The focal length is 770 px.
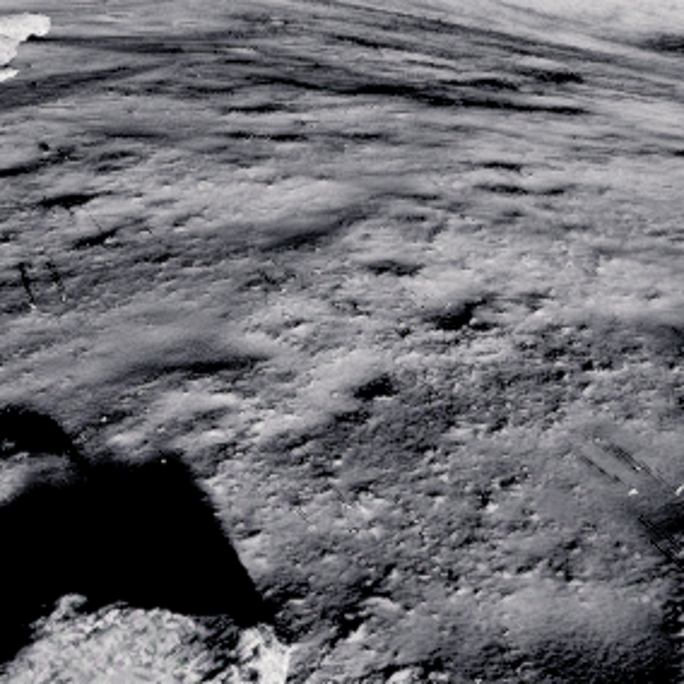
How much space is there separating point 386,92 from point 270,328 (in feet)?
29.5

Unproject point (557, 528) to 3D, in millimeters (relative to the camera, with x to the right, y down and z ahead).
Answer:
(1406, 1197, 4847)

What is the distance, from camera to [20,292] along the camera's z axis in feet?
25.8

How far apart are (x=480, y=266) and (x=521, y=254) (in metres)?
0.61

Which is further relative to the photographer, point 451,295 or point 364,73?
point 364,73

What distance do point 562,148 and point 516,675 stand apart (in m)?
10.2

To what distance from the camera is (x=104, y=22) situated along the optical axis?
17.8 m

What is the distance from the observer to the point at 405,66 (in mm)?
17139

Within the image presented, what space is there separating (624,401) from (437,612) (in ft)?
9.03

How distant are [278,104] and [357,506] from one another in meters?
9.35

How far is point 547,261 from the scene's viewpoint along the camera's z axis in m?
8.26

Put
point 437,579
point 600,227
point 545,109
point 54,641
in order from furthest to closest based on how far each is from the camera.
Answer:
1. point 545,109
2. point 600,227
3. point 437,579
4. point 54,641

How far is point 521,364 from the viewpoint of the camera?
6.63 m

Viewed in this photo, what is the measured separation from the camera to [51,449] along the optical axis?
551 cm

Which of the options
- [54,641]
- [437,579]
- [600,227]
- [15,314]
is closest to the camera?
[54,641]

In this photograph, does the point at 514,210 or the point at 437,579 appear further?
the point at 514,210

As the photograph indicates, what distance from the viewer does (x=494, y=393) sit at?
623 cm

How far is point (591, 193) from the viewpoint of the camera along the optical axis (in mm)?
10538

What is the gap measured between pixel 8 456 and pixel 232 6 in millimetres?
17646

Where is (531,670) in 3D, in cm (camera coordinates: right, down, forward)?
(100, 171, 395)

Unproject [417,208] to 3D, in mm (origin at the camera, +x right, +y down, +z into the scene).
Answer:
(954, -1613, 9165)

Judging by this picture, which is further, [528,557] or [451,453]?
[451,453]

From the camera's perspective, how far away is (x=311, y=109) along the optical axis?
12817 mm
